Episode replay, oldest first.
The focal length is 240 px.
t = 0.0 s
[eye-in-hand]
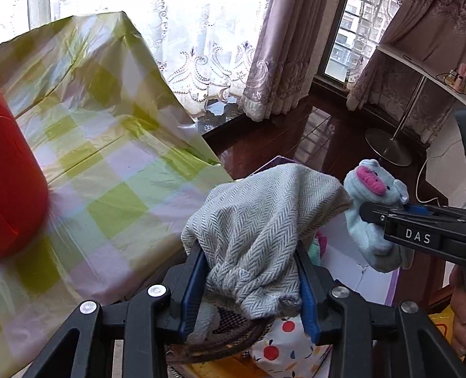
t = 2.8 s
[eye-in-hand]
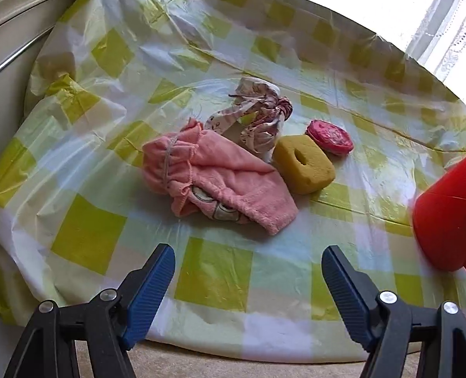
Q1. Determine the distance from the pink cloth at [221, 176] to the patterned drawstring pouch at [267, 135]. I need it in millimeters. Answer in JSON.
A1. {"result_mm": 81}

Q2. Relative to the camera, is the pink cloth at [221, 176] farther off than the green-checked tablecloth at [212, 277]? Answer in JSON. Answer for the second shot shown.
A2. {"result": true}

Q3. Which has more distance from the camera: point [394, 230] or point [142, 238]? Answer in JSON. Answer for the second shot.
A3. {"result": "point [394, 230]"}

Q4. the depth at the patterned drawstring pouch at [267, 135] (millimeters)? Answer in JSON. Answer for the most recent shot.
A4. {"result_mm": 261}

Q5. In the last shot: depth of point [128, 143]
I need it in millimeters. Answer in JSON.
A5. {"result_mm": 230}

